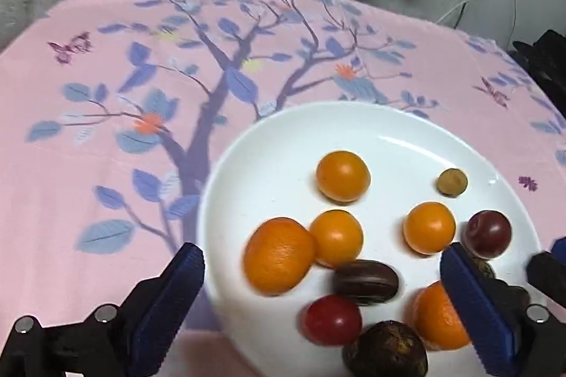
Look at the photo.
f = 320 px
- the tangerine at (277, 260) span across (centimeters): 4
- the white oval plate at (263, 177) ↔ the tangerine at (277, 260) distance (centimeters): 8
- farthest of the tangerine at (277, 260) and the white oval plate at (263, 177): white oval plate
